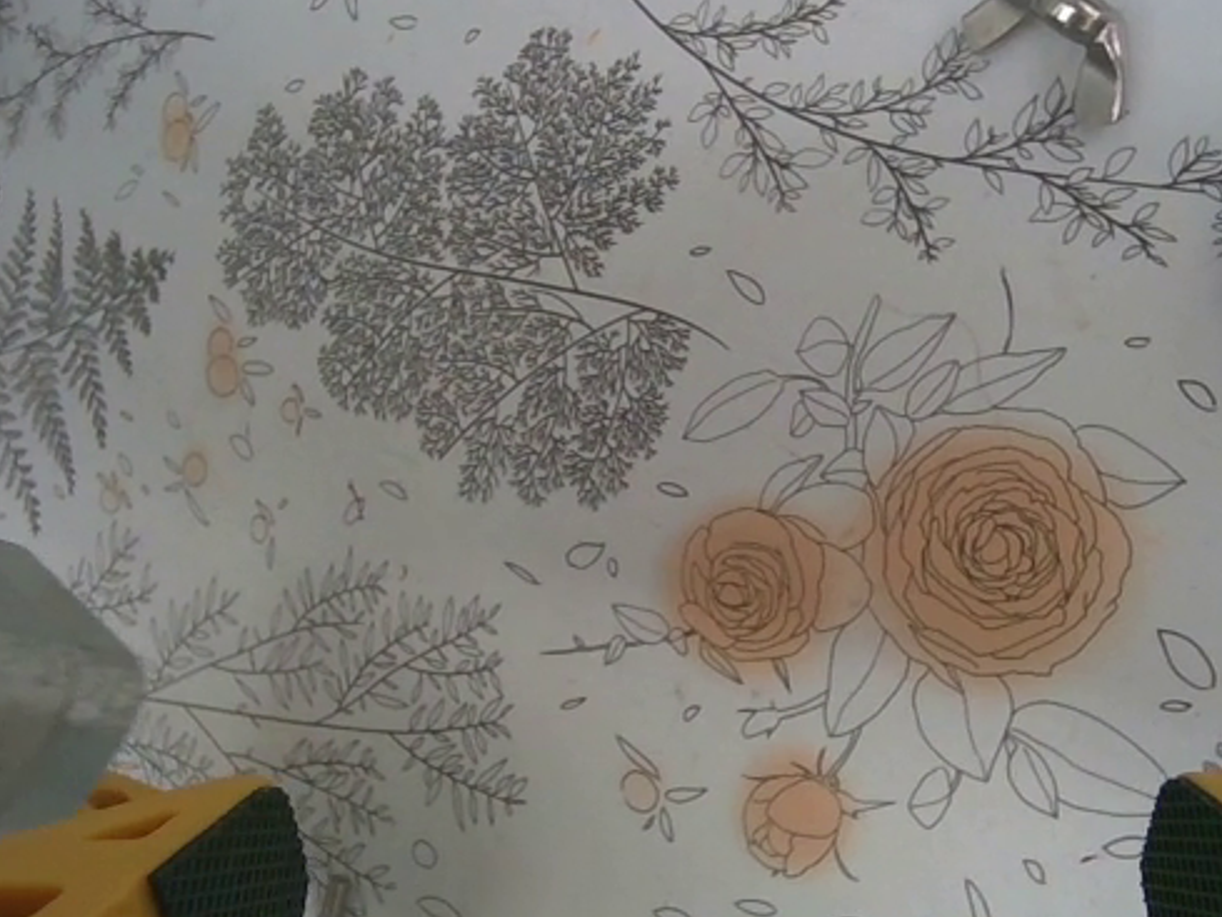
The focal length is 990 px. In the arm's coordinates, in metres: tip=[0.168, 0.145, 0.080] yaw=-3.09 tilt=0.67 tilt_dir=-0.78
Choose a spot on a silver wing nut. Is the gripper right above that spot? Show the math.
Silver wing nut: pixel (1068, 8)
Spot straight below the gripper: (932, 690)
Offset right in the picture ≈ 0.023 m
Offset up in the picture ≈ 0.102 m
Picture right, in the arm's axes = (cos(yaw), sin(yaw)) = (cos(-3.09), sin(-3.09)) = (-0.999, -0.052)
Picture up, in the arm's axes = (-sin(yaw), cos(yaw)) = (0.052, -0.999)
Move = offset right × picture right + offset up × picture up = 0.023 × (-0.999, -0.052) + 0.102 × (0.052, -0.999) = (-0.018, -0.103) m
Goal = tip + move = (0.168, 0.145) + (-0.018, -0.103) = (0.150, 0.042) m
Length of the move = √((-0.018)² + (-0.103)²) = 0.105 m
Lined up (within 0.02 m)? 0.105 ≥ 0.02, so no
